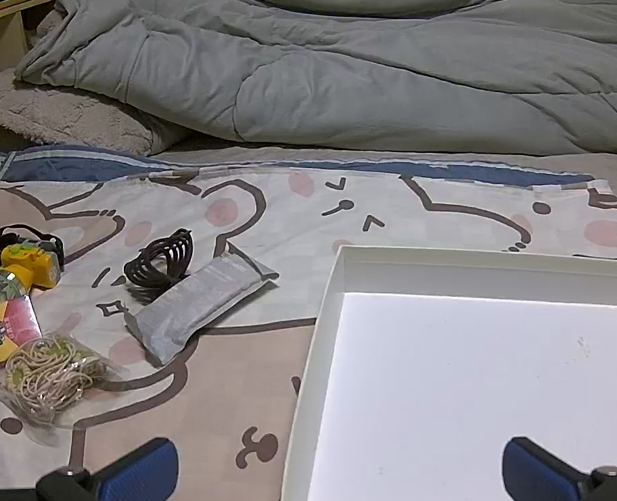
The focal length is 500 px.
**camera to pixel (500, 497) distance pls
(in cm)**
27.5 cm

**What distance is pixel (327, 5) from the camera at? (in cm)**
96.7 cm

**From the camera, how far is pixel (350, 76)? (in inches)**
31.2 in

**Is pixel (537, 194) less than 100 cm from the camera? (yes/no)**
yes

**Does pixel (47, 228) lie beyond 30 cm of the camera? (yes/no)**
yes

